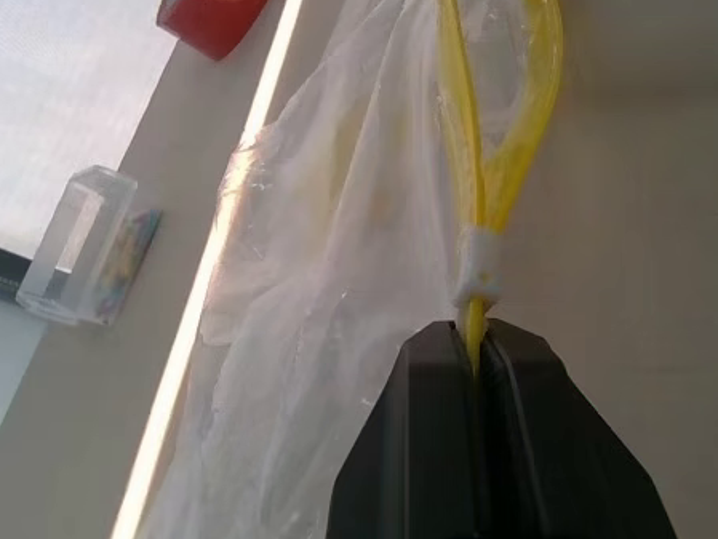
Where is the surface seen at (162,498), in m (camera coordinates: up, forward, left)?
(-0.089, 0.249, 0.076)

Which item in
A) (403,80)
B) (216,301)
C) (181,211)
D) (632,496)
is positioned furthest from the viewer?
(181,211)

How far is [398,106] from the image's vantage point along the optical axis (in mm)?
213

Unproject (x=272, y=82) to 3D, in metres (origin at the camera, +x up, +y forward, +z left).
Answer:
(0.104, 0.362, 0.048)

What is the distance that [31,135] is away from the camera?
0.764 meters

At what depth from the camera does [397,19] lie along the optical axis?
0.240 m

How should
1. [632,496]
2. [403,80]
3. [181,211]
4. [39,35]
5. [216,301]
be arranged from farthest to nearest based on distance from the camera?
[39,35] → [181,211] → [216,301] → [403,80] → [632,496]

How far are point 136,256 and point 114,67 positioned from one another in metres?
0.455

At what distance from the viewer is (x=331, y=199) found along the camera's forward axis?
9.01 inches

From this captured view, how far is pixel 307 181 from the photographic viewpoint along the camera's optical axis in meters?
0.251

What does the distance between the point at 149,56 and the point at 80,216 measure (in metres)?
0.390

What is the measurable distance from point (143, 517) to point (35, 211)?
2.020ft

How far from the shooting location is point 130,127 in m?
0.807

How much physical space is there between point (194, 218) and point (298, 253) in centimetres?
16.0

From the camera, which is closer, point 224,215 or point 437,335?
point 437,335

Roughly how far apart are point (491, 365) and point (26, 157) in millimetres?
807

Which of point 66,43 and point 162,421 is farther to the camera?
point 66,43

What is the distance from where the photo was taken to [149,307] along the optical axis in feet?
1.243

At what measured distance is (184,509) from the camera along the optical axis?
0.735 feet

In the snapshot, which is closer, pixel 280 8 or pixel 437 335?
pixel 437 335

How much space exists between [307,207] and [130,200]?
21.5 centimetres

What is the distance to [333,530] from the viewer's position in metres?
0.064

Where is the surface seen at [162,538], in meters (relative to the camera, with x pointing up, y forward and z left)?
(-0.096, 0.228, 0.070)
